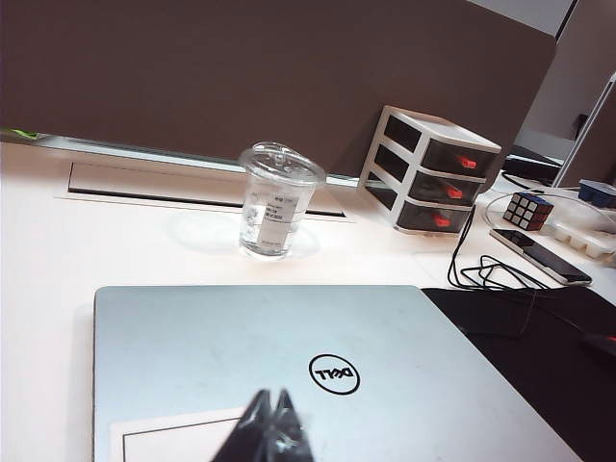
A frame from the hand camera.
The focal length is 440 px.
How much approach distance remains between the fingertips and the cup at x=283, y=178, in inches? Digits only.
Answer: 13
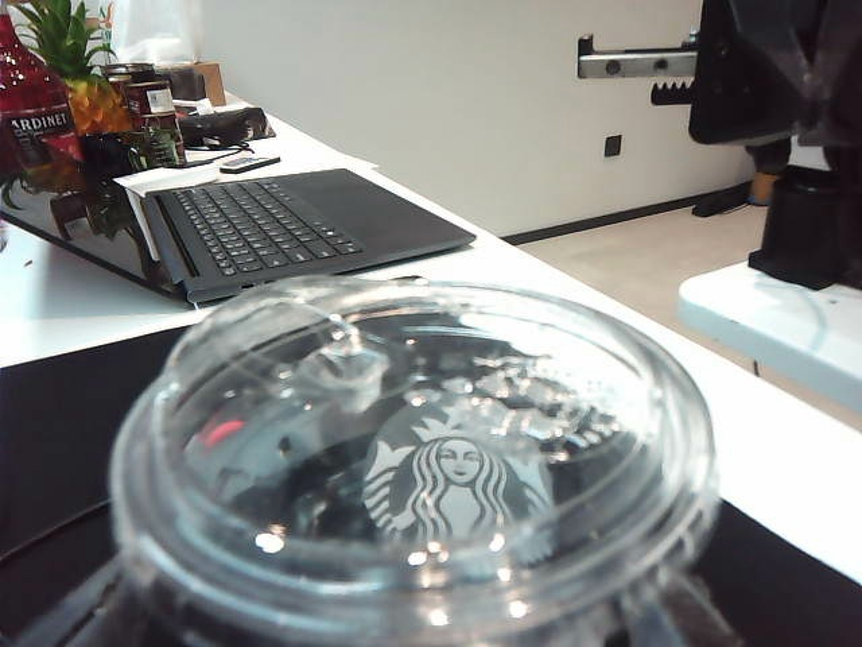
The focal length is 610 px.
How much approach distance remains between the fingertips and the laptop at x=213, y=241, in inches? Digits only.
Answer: 15
